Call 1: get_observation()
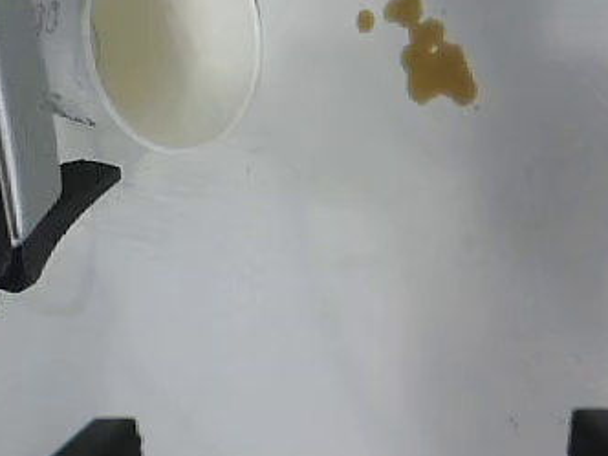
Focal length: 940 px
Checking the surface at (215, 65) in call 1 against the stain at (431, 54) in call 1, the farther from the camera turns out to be the surface at (215, 65) in call 1.
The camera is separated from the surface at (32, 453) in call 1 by 49.3cm.
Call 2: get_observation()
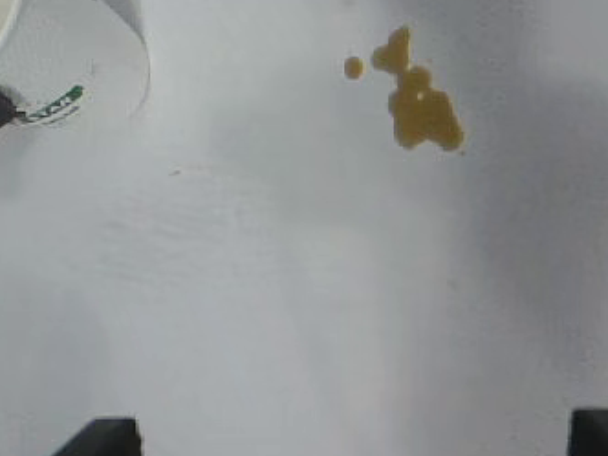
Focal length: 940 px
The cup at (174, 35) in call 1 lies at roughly 41.4cm from the camera.
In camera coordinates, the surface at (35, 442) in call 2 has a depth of 48.1cm.
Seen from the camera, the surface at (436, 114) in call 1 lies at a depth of 34.1cm.
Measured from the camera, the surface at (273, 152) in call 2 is 38.8cm away.
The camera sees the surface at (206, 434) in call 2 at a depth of 41.4cm.
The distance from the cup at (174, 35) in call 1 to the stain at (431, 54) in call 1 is 12.7cm.
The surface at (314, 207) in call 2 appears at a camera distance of 37.7cm.
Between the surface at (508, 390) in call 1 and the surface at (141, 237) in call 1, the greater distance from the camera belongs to the surface at (141, 237) in call 1.
